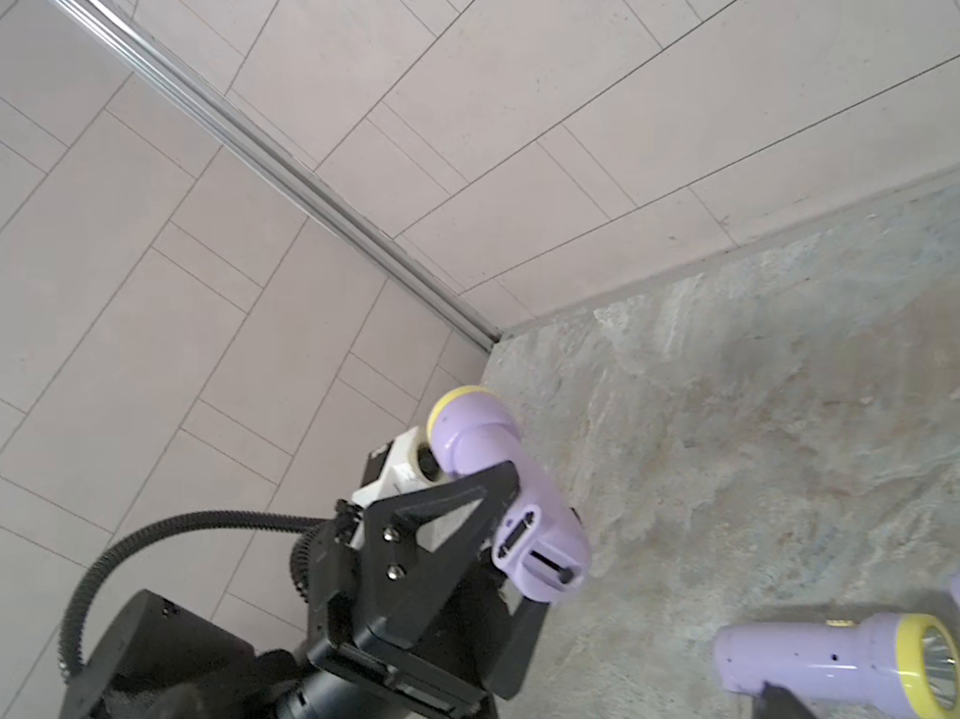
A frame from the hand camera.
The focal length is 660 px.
the held flashlight at pixel [543, 496] from gripper fingertips (centimeters): 20
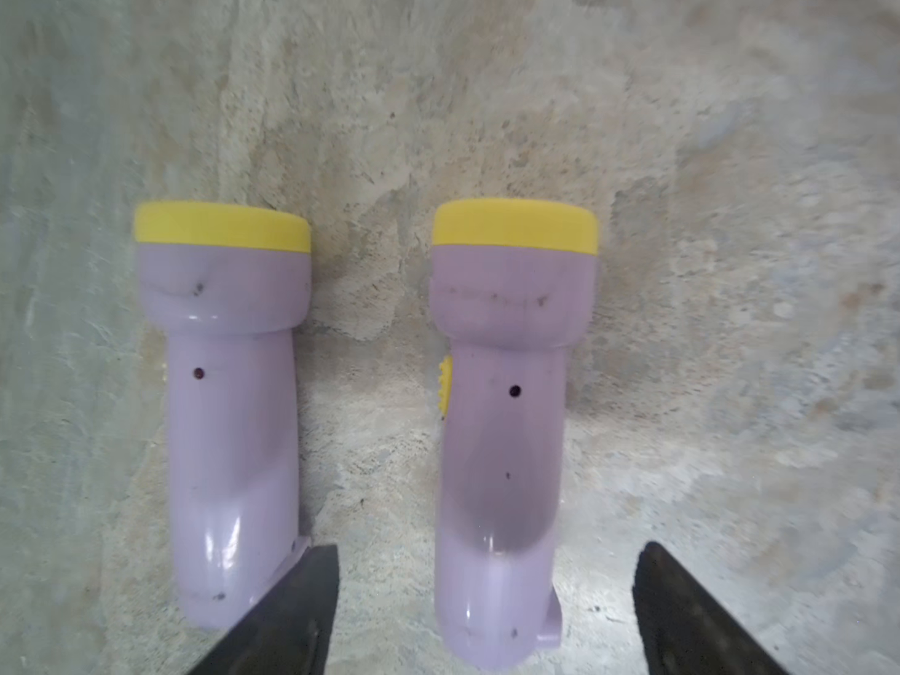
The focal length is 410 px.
the twin at pixel [227, 417] from gripper fingertips (centimeters): 8
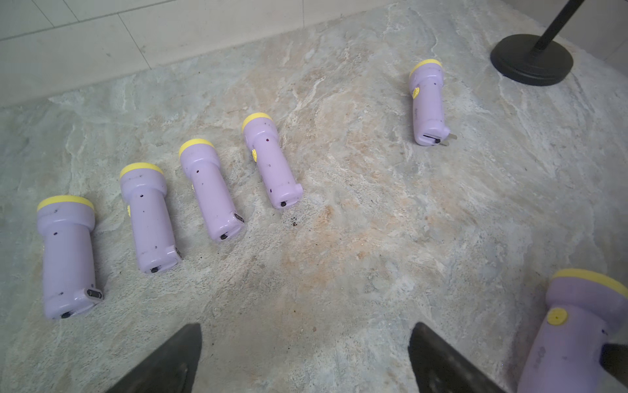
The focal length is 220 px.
the lone flashlight from gripper fingertips (centimeters): 31
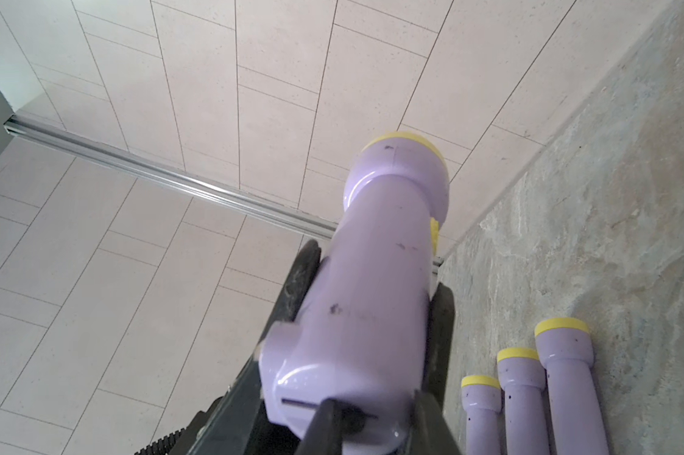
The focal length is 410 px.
the flashlight at pixel [375, 284] from gripper fingertips (centimeters): 3
